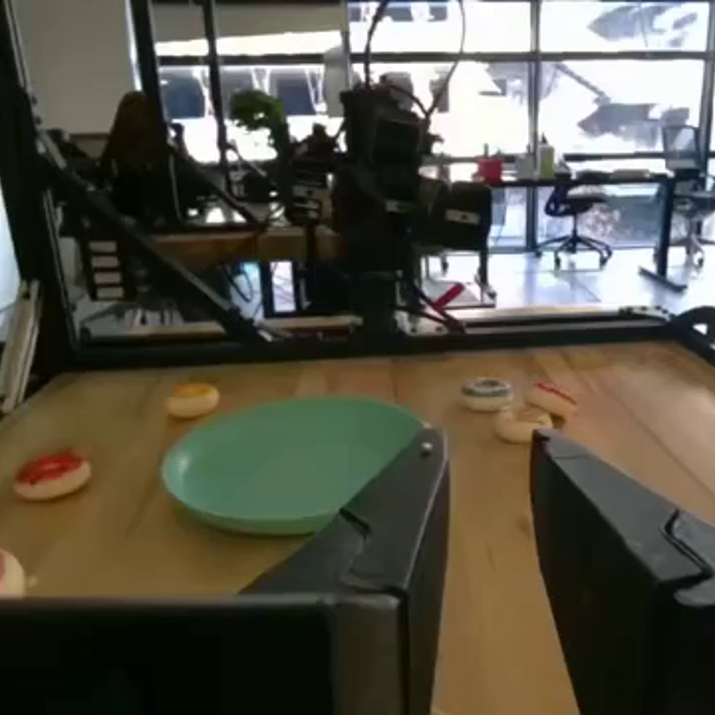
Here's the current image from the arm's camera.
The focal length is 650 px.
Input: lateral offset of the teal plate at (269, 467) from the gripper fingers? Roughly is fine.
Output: left 0.14 meters
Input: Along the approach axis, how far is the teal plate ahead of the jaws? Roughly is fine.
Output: 0.34 meters
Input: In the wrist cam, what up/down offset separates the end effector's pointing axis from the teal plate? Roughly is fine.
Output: down 0.20 meters
